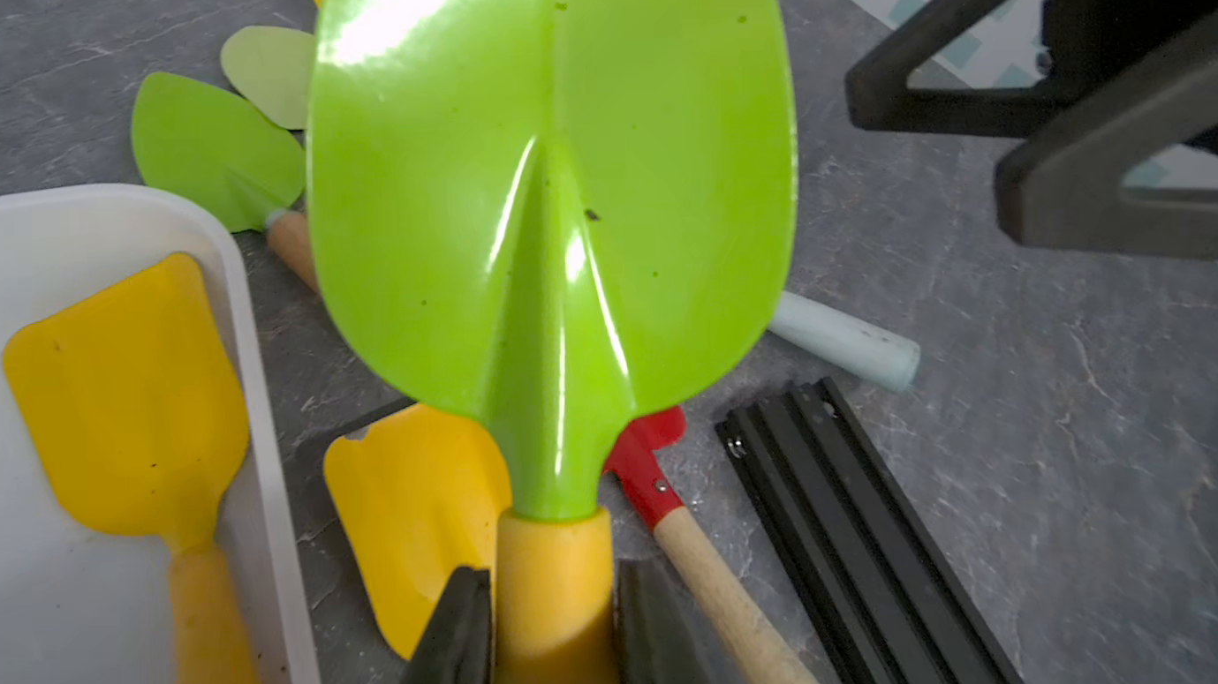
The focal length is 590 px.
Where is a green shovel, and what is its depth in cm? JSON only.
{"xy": [549, 143], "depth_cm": 7.9}
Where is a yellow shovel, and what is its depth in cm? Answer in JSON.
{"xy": [119, 375], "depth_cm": 22.2}
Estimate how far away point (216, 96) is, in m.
0.318
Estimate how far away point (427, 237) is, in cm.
8.0
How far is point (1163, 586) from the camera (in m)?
0.279
